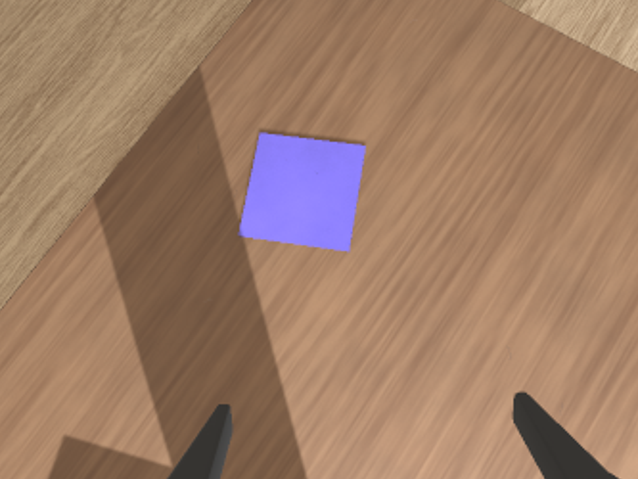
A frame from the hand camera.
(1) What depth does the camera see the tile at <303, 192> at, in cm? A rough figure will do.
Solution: Close to 38 centimetres.
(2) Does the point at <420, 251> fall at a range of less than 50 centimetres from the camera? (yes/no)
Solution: yes
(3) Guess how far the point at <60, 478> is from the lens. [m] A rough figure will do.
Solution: Its depth is about 0.35 metres.
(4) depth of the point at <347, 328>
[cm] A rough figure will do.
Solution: I'd say 35 centimetres.
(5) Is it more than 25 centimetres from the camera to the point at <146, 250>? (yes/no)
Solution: yes
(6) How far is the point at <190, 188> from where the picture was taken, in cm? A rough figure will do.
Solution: That's 39 centimetres.
